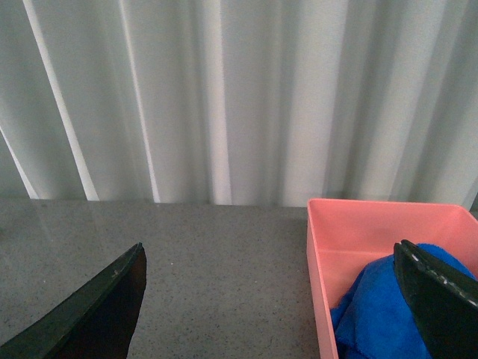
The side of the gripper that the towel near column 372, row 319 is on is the right.
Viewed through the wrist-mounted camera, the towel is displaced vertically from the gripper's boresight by 22.9 cm down.
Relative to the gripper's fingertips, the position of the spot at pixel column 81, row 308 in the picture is lower.
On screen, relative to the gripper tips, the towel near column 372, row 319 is lower.
